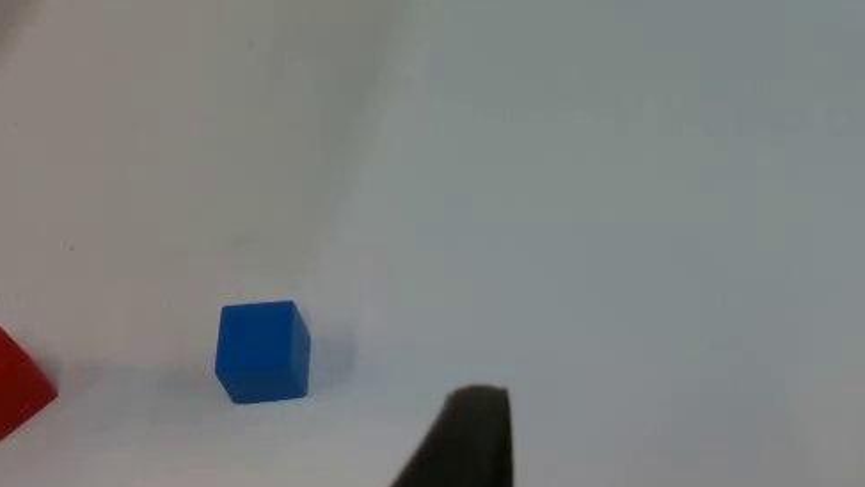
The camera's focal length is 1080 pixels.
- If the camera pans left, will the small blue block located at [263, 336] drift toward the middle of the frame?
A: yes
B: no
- A
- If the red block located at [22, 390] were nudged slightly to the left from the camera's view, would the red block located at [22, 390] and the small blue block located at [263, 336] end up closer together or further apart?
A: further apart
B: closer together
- A
